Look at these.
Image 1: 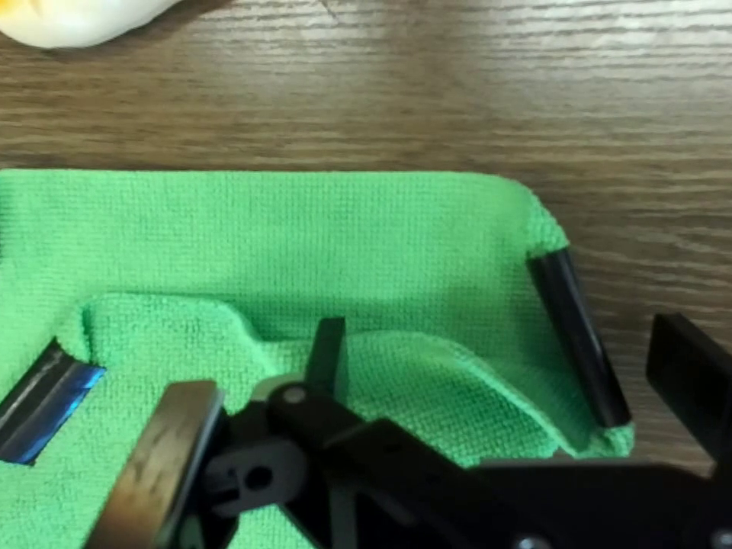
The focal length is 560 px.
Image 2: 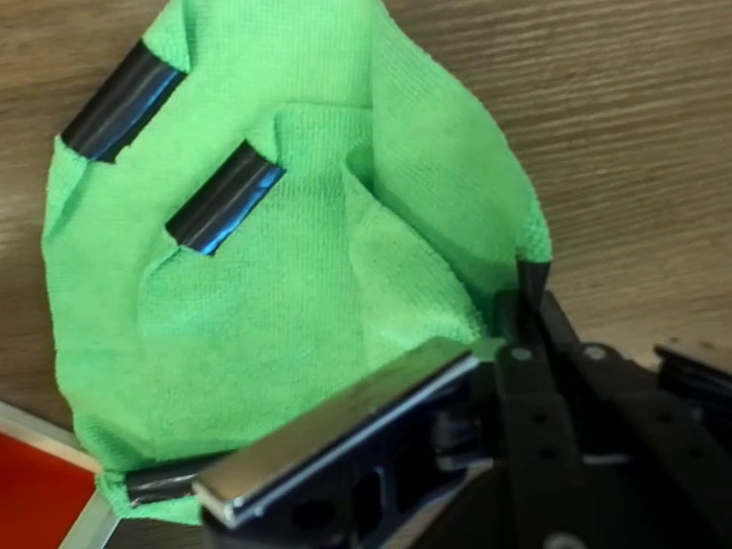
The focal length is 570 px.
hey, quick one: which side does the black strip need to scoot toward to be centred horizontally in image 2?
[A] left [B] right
B
